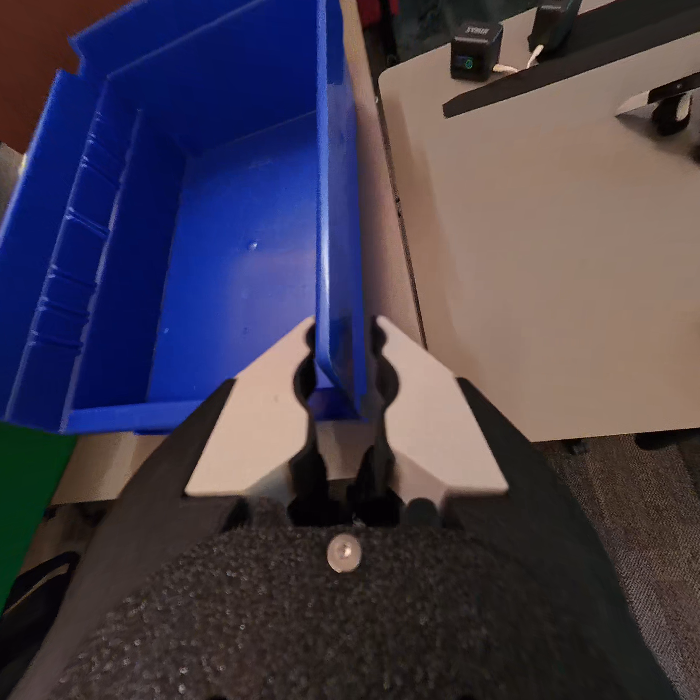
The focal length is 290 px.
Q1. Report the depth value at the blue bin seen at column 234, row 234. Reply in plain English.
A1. The distance from the camera to the blue bin seen at column 234, row 234 is 258 millimetres.

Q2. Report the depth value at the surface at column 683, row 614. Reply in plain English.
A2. The distance from the camera to the surface at column 683, row 614 is 817 millimetres.

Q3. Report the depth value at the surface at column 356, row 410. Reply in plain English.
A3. The distance from the camera to the surface at column 356, row 410 is 139 millimetres.

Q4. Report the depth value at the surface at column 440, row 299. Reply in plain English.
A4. The distance from the camera to the surface at column 440, row 299 is 451 millimetres.

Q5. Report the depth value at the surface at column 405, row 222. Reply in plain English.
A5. The distance from the camera to the surface at column 405, row 222 is 503 millimetres.

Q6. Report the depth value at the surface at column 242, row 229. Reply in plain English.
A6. The distance from the camera to the surface at column 242, row 229 is 257 millimetres.

